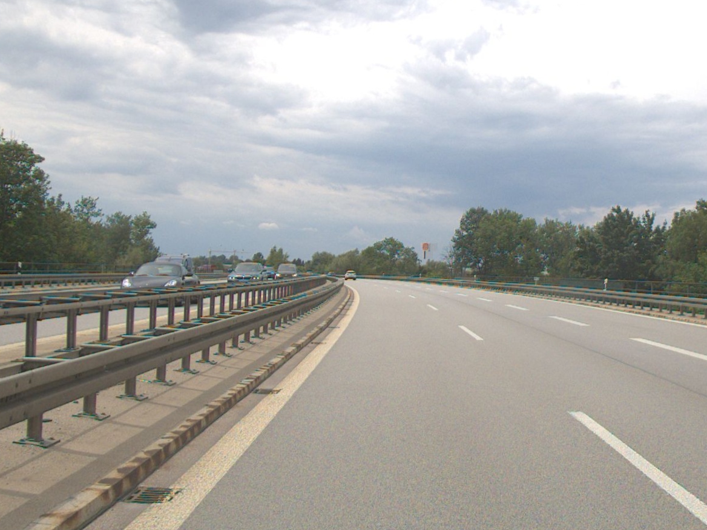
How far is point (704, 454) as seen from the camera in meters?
7.83

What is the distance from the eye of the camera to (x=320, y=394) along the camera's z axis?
1197cm

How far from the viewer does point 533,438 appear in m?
8.68

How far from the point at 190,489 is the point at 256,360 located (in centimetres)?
820

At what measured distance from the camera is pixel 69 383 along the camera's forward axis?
721cm

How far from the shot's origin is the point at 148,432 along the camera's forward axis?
8.41 m

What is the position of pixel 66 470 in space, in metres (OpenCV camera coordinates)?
(-1.89, 1.30, 6.67)

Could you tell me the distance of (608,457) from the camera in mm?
7723

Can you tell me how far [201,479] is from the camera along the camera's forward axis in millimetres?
7152

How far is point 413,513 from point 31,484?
237 cm

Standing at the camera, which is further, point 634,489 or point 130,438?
point 130,438

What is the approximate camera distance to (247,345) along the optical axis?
1725 centimetres

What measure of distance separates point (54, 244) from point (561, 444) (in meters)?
68.4

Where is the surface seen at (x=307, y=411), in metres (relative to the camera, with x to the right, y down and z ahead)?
(-0.49, 1.50, 10.52)

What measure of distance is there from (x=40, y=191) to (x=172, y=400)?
65.8m

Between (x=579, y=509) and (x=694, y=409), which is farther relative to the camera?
(x=694, y=409)

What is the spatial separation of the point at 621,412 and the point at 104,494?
590 centimetres

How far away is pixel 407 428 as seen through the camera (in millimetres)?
9317

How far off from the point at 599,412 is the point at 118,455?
519 cm

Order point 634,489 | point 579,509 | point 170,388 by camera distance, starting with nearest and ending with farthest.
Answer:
point 579,509, point 634,489, point 170,388

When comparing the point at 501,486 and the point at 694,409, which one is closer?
the point at 501,486

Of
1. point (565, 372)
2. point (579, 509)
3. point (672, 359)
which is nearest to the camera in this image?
point (579, 509)

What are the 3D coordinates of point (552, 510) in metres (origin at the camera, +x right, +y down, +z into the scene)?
(1.24, 1.46, 6.02)
